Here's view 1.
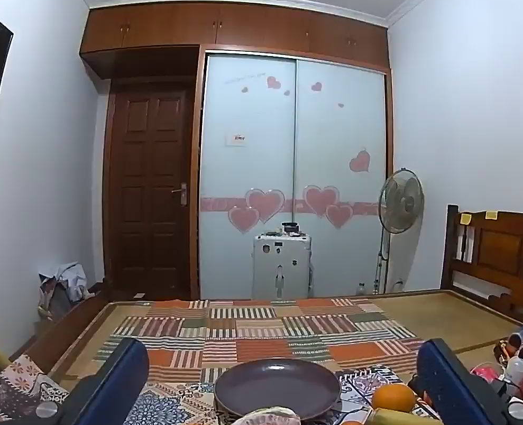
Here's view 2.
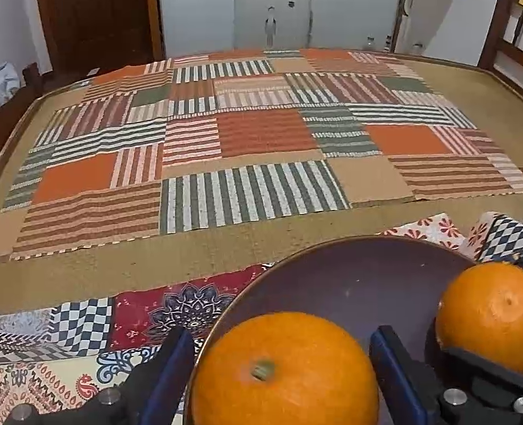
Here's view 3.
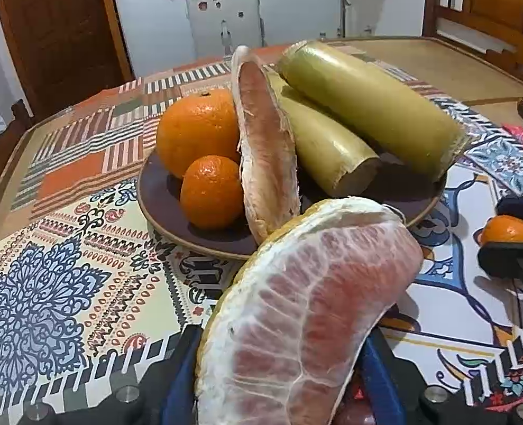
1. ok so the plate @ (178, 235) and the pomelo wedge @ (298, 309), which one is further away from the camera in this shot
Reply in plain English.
It would be the plate.
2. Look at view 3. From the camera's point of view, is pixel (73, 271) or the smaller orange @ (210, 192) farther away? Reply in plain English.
Pixel (73, 271), by depth.
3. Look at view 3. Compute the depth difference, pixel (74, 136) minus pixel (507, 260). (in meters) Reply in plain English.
I'd say 0.70 m.
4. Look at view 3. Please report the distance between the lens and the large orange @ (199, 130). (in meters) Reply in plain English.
0.17 m, roughly.
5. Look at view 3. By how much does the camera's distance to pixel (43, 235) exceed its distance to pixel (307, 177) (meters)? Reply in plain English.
0.04 m, approximately.
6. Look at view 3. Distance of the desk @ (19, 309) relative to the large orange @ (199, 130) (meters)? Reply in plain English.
0.16 m
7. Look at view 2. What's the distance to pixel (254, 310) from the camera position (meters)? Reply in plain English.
0.15 m, roughly.
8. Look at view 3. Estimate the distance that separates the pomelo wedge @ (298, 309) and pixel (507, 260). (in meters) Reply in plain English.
Looks like 0.10 m.
